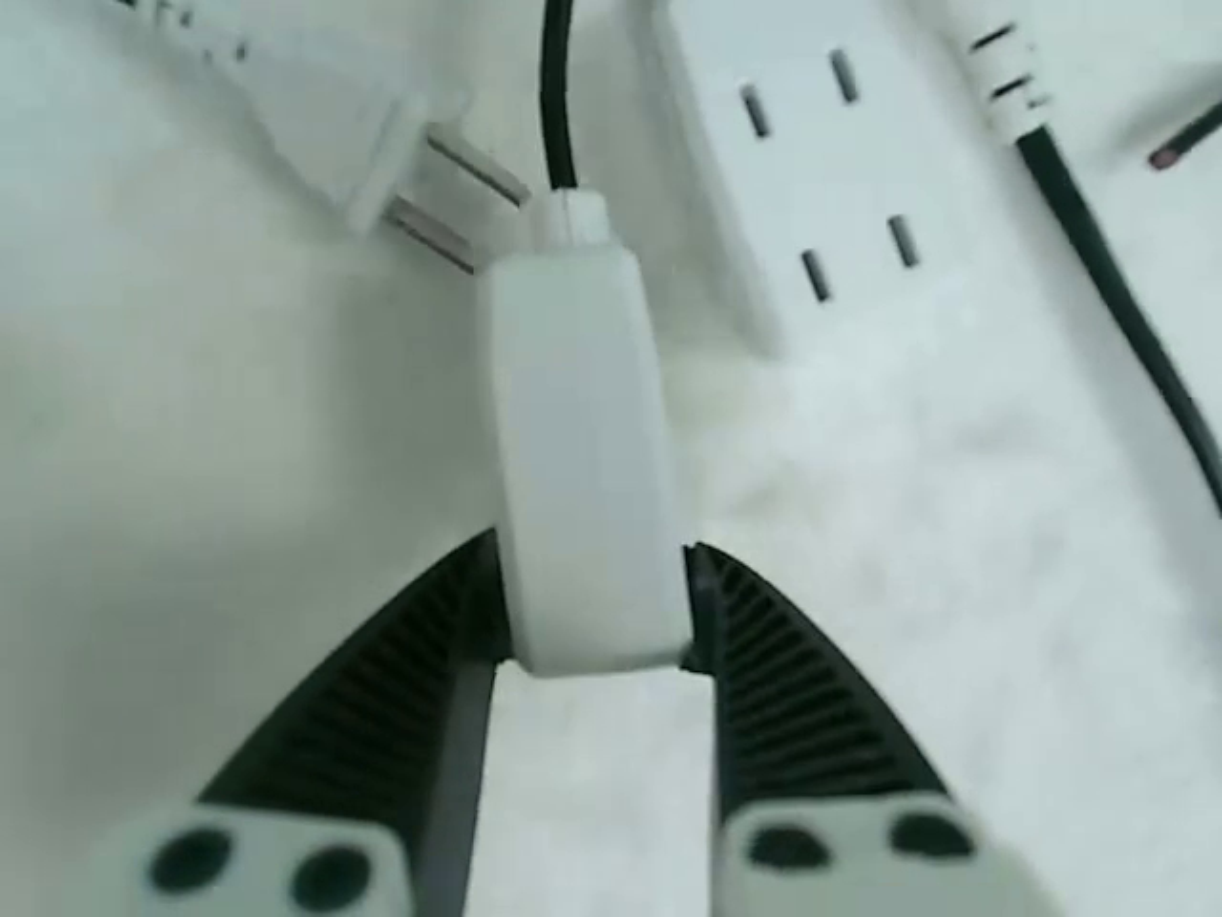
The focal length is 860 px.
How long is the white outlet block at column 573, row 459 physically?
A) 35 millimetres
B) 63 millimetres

B)

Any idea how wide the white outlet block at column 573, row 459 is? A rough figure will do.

22 millimetres.

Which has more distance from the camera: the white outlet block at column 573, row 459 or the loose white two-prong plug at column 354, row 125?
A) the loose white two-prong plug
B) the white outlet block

A)

